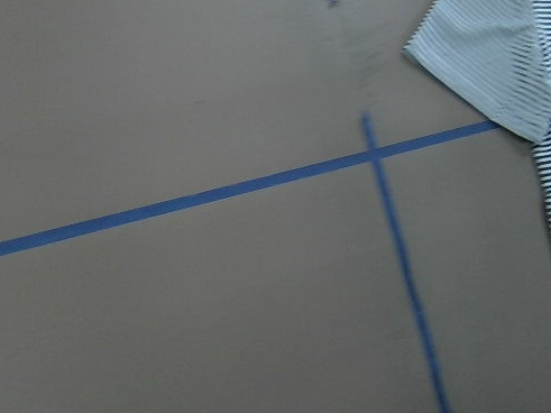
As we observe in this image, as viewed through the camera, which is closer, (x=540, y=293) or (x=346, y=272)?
(x=346, y=272)

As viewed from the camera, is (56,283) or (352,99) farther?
(352,99)

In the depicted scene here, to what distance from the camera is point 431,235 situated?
18.91 inches

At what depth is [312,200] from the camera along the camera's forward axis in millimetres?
456

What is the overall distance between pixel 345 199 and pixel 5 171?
274mm

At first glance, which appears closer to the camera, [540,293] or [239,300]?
[239,300]

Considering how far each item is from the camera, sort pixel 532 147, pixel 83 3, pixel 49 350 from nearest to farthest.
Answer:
pixel 49 350 → pixel 83 3 → pixel 532 147

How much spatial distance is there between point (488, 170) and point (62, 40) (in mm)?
402

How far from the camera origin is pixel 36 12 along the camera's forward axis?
419 mm

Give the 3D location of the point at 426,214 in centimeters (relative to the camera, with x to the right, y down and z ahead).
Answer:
(14.1, 0.8, 48.2)

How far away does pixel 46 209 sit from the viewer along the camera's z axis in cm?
40.4

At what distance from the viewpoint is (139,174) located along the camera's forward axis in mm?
424

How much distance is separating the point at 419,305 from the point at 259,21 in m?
0.293

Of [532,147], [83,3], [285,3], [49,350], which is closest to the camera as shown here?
[49,350]

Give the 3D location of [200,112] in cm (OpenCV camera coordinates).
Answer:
(-6.4, -7.9, 44.2)

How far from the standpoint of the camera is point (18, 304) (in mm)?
392

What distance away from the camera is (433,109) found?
1.632 feet

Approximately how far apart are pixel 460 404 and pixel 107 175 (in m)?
0.363

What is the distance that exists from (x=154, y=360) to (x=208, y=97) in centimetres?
21.8

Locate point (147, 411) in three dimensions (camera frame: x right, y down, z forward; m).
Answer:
(-0.097, 0.155, 0.404)

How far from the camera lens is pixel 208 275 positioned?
0.427 metres

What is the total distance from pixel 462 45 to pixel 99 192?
37.4 cm

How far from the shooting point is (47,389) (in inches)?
15.35
